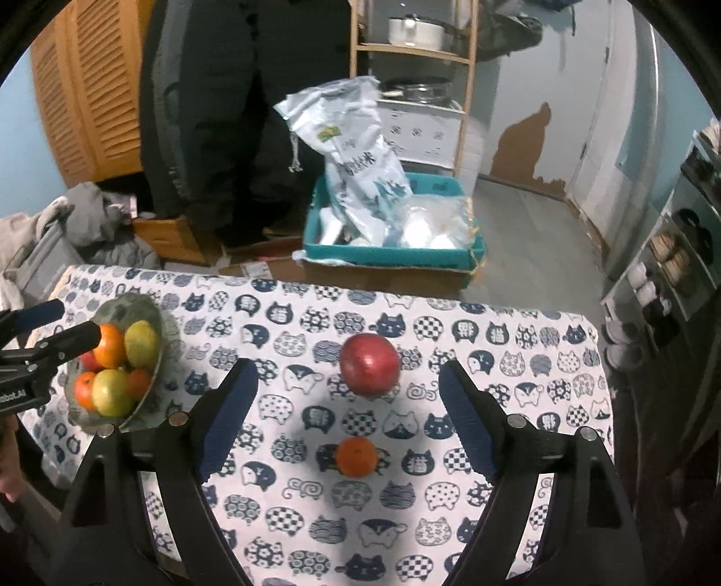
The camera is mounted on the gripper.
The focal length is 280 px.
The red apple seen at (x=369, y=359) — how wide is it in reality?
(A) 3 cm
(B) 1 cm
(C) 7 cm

(C)

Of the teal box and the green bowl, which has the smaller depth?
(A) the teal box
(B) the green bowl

(B)

